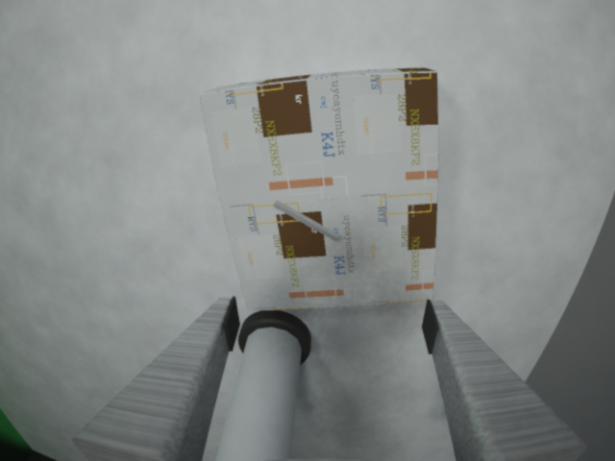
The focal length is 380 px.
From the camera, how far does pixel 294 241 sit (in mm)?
340

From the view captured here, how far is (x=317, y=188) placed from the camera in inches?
12.39

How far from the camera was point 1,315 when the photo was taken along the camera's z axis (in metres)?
0.523

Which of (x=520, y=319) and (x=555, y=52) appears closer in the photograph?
(x=555, y=52)

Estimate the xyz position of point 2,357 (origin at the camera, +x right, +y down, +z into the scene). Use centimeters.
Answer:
(-64.2, 26.1, 58.9)

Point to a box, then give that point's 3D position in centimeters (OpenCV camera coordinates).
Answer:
[332, 178], at (2.1, -4.3, 30.9)

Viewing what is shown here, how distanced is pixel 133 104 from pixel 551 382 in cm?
206.1

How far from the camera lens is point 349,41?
302mm

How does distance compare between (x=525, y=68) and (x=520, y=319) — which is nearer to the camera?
(x=525, y=68)

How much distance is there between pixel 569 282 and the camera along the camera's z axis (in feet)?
1.304

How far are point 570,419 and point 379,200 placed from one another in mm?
2372

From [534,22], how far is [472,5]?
2.54 inches

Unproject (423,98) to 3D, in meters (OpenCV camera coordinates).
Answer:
(0.088, -0.102, 0.272)

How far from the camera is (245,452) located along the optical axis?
0.278 m

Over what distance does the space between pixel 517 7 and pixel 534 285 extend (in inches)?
12.48

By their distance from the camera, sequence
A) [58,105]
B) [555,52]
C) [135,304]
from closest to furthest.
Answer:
1. [555,52]
2. [58,105]
3. [135,304]

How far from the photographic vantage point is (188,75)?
1.071 feet

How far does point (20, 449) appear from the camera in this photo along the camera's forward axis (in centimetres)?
76.5
